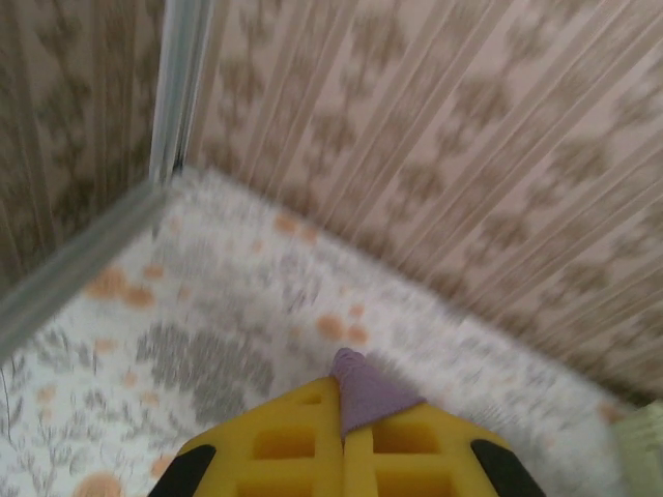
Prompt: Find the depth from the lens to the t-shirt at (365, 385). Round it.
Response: 8 cm

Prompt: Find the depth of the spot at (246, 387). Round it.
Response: 45 cm

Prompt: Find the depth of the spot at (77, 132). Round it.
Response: 43 cm

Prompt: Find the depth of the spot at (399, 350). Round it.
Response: 57 cm

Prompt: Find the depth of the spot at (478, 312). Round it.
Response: 69 cm

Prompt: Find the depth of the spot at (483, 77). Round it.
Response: 46 cm

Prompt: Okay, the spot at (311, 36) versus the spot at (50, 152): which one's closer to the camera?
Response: The spot at (50, 152)

